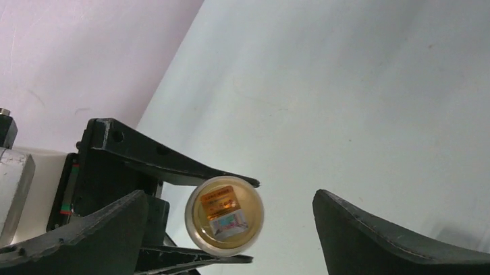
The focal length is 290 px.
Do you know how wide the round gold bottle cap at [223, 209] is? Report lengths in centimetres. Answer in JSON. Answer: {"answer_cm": 5}
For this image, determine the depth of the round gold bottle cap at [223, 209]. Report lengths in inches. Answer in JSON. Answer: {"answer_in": 8}
